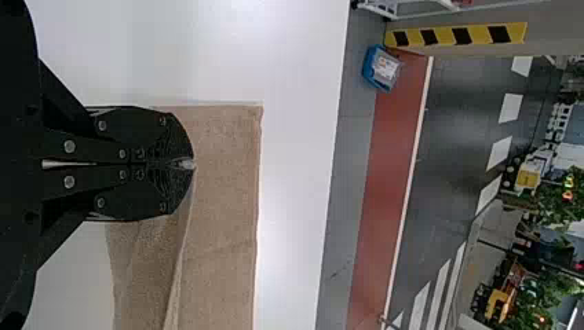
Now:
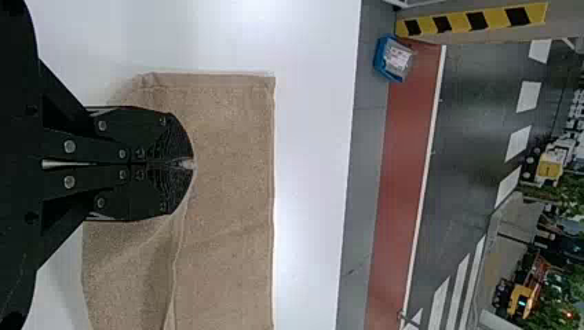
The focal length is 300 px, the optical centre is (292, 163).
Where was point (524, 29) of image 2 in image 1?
[505, 46]
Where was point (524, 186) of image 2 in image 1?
[504, 194]
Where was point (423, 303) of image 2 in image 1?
[404, 305]
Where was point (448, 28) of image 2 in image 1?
[434, 41]
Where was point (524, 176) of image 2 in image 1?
[504, 185]
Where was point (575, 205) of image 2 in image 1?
[550, 214]
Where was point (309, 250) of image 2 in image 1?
[290, 258]
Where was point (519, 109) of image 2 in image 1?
[502, 120]
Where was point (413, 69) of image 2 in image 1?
[401, 79]
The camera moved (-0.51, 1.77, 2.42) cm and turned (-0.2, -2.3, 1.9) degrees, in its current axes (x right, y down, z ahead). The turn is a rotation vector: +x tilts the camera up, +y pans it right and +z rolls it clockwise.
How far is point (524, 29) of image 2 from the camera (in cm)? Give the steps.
Same point in image 1: (505, 46)
Lens distortion: small
Without the rotation = (505, 46) rotated by (0.2, 2.3, -1.9) degrees = (520, 34)
Parallax in y = 34 - 29 = 5 px, too small to triangulate
Depth ≈ 176.5 cm
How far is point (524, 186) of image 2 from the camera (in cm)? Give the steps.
Same point in image 1: (504, 194)
Lens distortion: small
Without the rotation = (504, 194) rotated by (0.2, 2.3, -1.9) degrees = (523, 186)
Parallax in x = 523 - 524 = -1 px, too small to triangulate
Depth ≈ 708.7 cm
